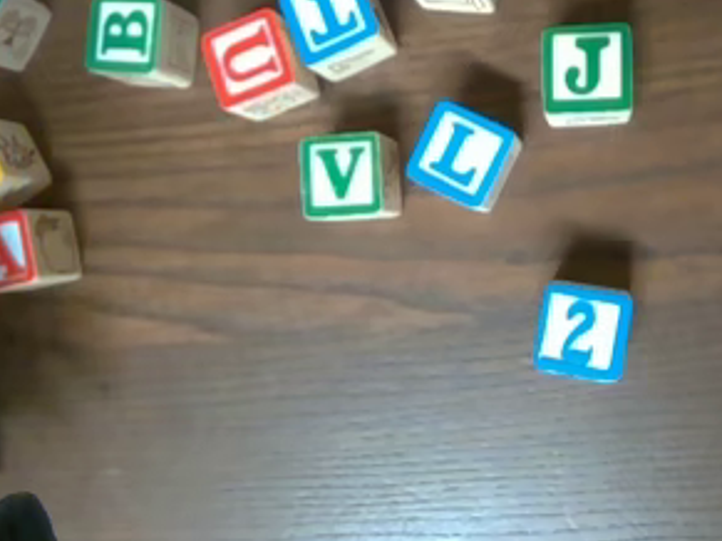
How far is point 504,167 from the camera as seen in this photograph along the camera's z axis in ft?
0.92

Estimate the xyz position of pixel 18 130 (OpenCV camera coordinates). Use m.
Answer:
(-0.143, -0.060, 0.353)

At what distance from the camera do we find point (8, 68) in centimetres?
35.5

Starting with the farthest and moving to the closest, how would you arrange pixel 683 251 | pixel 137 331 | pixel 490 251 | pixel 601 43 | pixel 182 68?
pixel 137 331
pixel 182 68
pixel 490 251
pixel 683 251
pixel 601 43

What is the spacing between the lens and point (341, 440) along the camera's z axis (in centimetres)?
32.7

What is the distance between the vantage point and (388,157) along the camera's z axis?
0.976 feet

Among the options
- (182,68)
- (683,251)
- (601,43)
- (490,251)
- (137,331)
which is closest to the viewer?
(601,43)

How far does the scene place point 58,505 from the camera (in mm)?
364

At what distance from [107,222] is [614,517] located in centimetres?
23.8

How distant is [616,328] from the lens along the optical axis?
265mm

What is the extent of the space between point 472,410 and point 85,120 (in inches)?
8.02

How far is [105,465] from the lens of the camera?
1.172 ft

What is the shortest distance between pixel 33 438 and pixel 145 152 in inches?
5.28

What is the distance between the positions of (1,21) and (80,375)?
0.15 m

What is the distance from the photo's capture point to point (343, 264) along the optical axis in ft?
1.06

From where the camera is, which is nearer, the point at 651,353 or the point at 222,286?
the point at 651,353

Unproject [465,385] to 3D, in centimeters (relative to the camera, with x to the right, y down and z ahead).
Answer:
(4.1, 4.5, 31.1)

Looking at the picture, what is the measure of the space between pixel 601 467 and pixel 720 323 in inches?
2.74

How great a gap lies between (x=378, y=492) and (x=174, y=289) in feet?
0.39

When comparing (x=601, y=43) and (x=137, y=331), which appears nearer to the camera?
(x=601, y=43)

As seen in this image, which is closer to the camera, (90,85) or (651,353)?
(651,353)

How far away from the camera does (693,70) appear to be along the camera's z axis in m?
0.28

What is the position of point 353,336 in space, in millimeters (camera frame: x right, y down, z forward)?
(-2, 26, 324)
